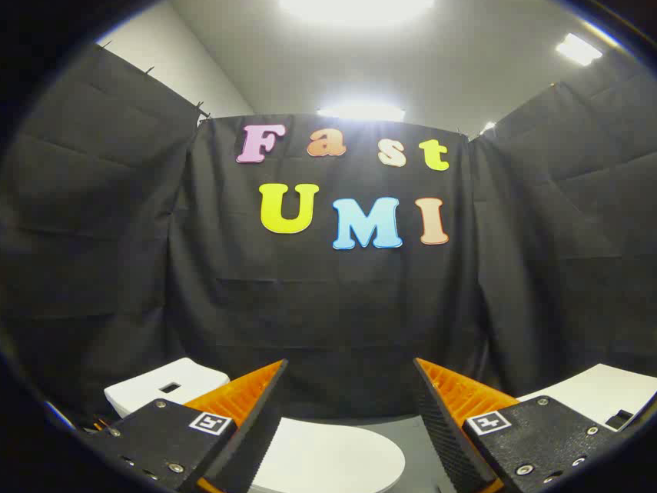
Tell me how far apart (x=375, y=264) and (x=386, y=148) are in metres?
0.866

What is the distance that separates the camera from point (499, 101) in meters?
2.115

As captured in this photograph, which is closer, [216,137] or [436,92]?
[216,137]

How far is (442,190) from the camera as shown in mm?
1369

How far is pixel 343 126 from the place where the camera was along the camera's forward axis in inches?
60.51

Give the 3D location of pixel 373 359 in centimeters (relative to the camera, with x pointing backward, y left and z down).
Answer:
(-112.0, -20.9, 64.3)

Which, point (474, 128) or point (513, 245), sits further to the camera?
point (474, 128)

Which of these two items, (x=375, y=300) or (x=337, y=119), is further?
(x=337, y=119)

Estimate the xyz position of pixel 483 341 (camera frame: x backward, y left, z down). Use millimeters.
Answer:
(-948, -726, 518)

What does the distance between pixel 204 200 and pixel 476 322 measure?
1606 mm

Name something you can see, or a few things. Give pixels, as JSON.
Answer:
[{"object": "closed toilet lid", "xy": [327, 460]}]

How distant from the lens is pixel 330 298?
3.942 feet

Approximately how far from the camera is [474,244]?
3.881 ft

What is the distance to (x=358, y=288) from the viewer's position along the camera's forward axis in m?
1.216

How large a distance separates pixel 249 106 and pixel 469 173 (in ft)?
11.184

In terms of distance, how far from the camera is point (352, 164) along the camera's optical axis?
144.9cm

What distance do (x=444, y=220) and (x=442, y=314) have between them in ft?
1.968

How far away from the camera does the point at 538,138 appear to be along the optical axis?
829mm
